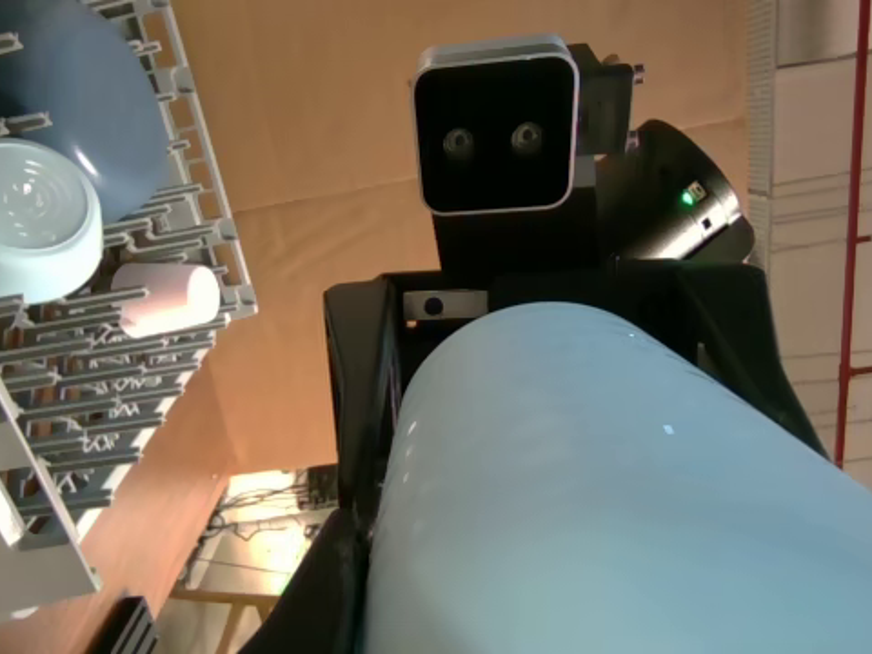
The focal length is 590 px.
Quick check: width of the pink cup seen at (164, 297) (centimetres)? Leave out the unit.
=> 8.9
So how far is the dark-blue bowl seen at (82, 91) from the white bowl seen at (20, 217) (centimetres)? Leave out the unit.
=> 14.0
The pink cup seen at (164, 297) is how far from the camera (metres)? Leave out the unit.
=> 0.558
